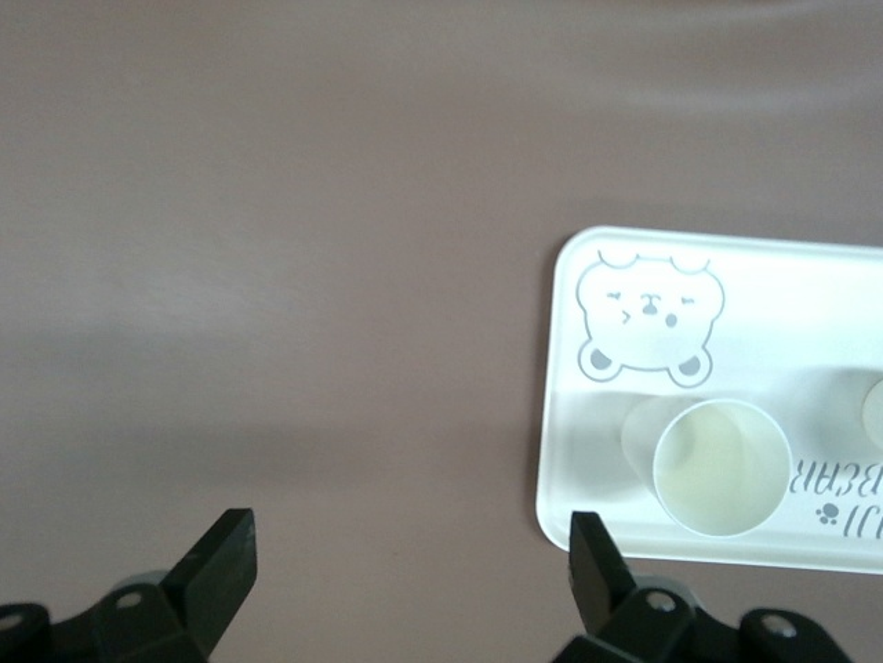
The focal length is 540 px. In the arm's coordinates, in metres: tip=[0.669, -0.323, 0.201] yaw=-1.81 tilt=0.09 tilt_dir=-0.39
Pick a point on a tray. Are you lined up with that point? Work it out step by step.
Tray: at (767, 323)
Spot straight below the gripper: (427, 429)
Gap right in the image ≈ 0.237 m
Gap up in the image ≈ 0.067 m
Image right, in the arm's axes = (cos(yaw), sin(yaw)) = (cos(-1.81), sin(-1.81)) = (-0.237, -0.972)
Image up, in the arm's axes = (-sin(yaw), cos(yaw)) = (0.972, -0.237)
Move = gap right × image right + gap up × image up = 0.237 × (-0.237, -0.972) + 0.067 × (0.972, -0.237) = (0.009, -0.246) m
Goal = tip + move = (0.669, -0.323) + (0.009, -0.246) = (0.678, -0.569) m
Length of the move = √(0.009² + (-0.246)²) = 0.246 m
Lined up (within 0.02 m)? 0.246 ≥ 0.02, so no
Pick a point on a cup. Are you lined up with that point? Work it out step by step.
Cup: at (712, 459)
Spot straight below the gripper: (427, 429)
Gap right in the image ≈ 0.195 m
Gap up in the image ≈ -0.024 m
Image right, in the arm's axes = (cos(yaw), sin(yaw)) = (cos(-1.81), sin(-1.81)) = (-0.237, -0.972)
Image up, in the arm's axes = (-sin(yaw), cos(yaw)) = (0.972, -0.237)
Move = gap right × image right + gap up × image up = 0.195 × (-0.237, -0.972) + (-0.024) × (0.972, -0.237) = (-0.070, -0.184) m
Goal = tip + move = (0.669, -0.323) + (-0.070, -0.184) = (0.599, -0.507) m
Length of the move = √((-0.070)² + (-0.184)²) = 0.197 m
Lined up (within 0.02 m)? 0.197 ≥ 0.02, so no
